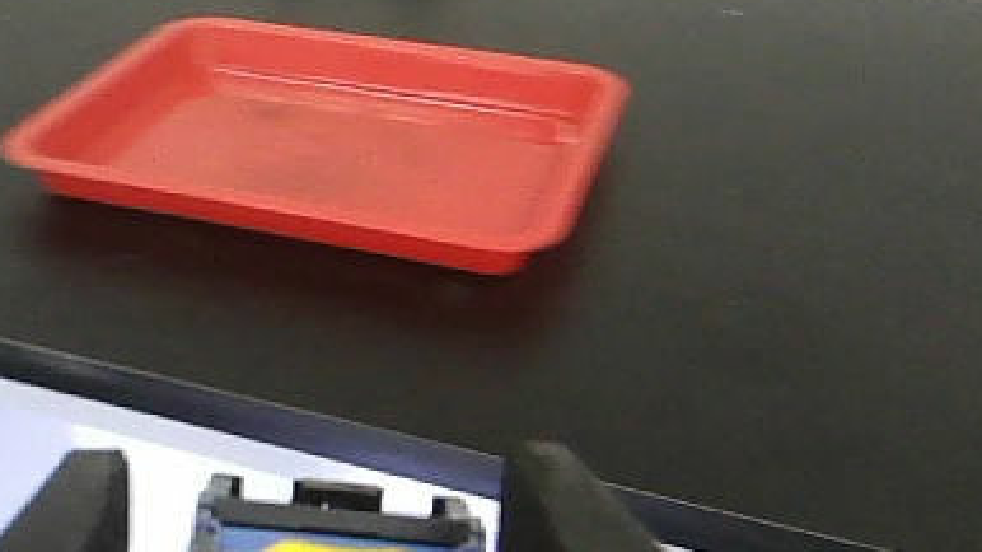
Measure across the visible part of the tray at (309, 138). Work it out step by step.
Real span ≈ 33.6 cm
Opposite edges: (47, 104), (591, 176)
Span in the image = sqrt((591 - 47)^2 + (176 - 104)^2) = 549 px
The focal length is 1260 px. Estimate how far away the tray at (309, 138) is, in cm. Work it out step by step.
Distance from the camera = focal length * real span / span in the image = 1260 * 33.6 / 549 = 77.1 cm
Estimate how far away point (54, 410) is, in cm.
62.3
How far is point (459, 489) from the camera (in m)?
0.550
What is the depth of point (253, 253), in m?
0.694
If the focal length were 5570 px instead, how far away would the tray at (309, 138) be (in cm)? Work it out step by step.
Distance from the camera = focal length * real span / span in the image = 5570 * 33.6 / 549 = 340.9 cm
